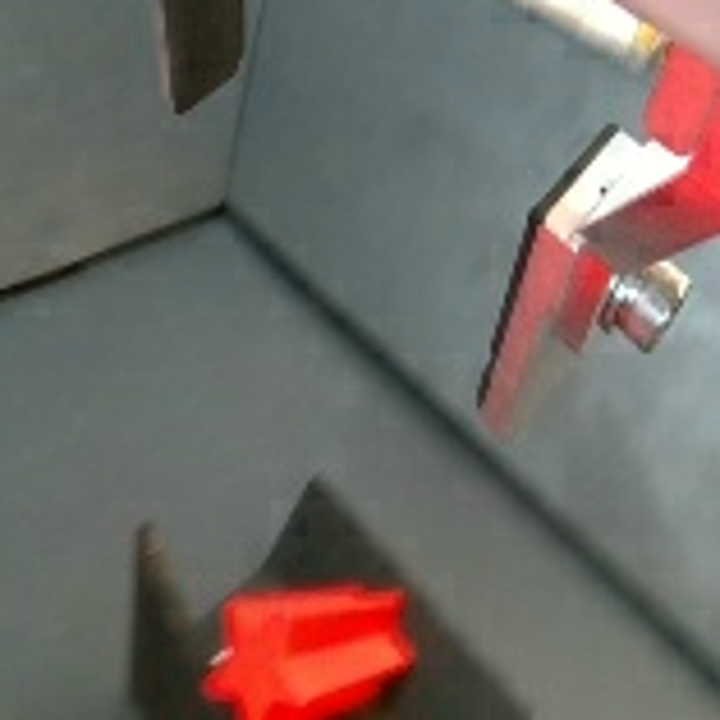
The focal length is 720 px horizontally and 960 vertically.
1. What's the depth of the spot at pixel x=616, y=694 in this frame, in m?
About 0.351 m.
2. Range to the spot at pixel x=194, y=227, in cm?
About 50.7 cm.
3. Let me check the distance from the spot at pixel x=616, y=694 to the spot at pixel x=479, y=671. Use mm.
About 97 mm.
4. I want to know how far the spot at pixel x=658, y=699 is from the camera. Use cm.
About 35.6 cm.
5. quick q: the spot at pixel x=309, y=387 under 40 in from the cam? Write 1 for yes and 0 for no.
1
